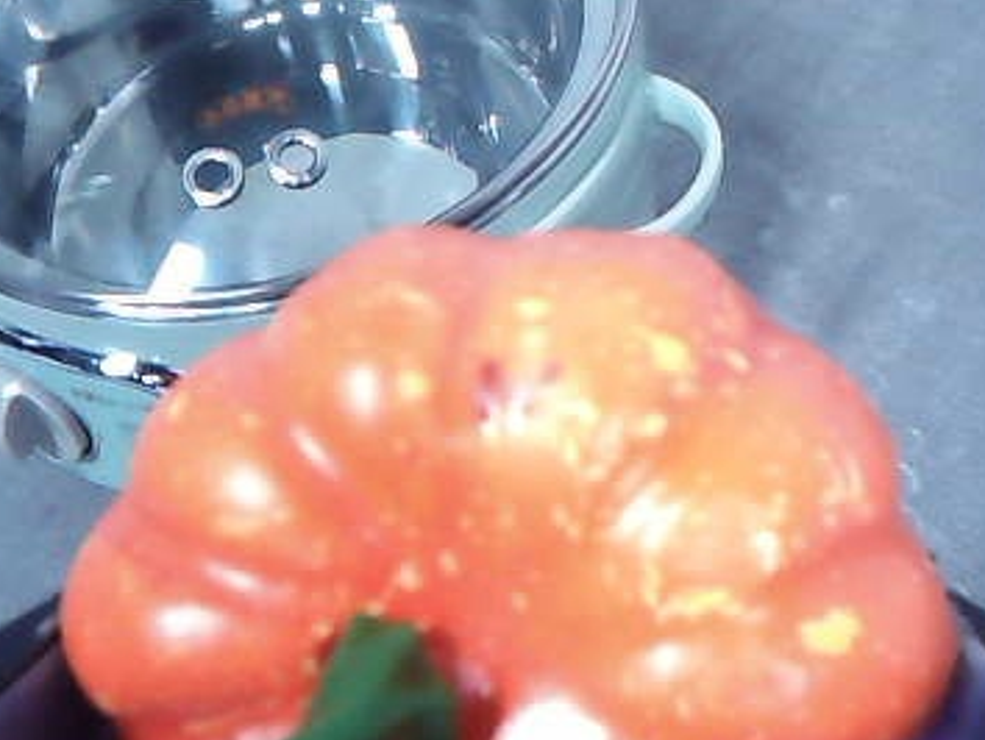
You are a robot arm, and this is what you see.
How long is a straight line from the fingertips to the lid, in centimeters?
Roughly 40.3 cm
